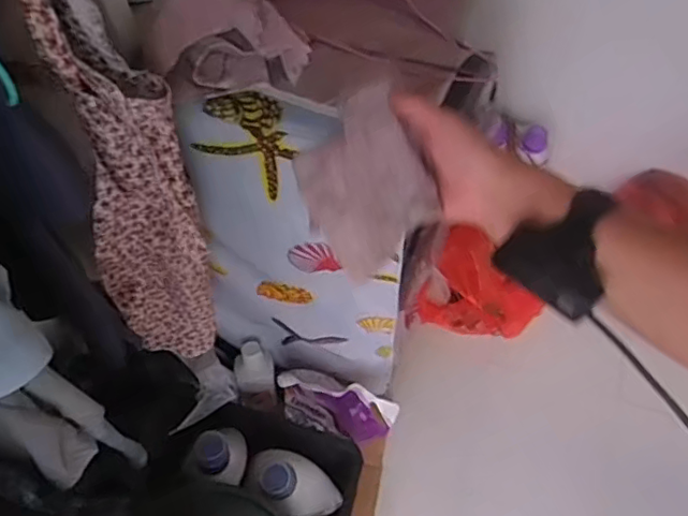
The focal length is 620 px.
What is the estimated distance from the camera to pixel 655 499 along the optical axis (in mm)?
1256

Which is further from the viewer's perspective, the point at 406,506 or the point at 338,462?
the point at 406,506

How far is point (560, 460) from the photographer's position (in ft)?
4.39

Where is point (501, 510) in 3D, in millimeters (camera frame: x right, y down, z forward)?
(330, 527, 1320)

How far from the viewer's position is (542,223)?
0.44 meters

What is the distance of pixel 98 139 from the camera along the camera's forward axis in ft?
1.80

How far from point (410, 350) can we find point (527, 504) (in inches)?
15.57

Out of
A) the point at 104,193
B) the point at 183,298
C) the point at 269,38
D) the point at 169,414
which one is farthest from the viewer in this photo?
the point at 169,414

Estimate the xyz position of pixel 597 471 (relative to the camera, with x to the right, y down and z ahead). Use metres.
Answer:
(0.527, 0.444, 1.310)

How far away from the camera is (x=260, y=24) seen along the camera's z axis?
721mm

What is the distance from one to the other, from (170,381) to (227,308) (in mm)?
184

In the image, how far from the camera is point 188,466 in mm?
1056

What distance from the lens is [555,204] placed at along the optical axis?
0.43 meters

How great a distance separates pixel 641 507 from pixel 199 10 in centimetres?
122.0

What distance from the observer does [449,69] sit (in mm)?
752

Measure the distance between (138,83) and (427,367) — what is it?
99.6cm

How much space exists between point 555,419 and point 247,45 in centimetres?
104.7

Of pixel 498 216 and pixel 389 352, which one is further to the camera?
pixel 389 352

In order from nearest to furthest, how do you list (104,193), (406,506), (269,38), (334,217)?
1. (334,217)
2. (104,193)
3. (269,38)
4. (406,506)

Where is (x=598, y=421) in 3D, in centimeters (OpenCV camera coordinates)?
(53.7, 34.3, 132.4)

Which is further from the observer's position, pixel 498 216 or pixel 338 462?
pixel 338 462

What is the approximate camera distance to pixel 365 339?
109.1 centimetres

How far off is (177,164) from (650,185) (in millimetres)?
1282
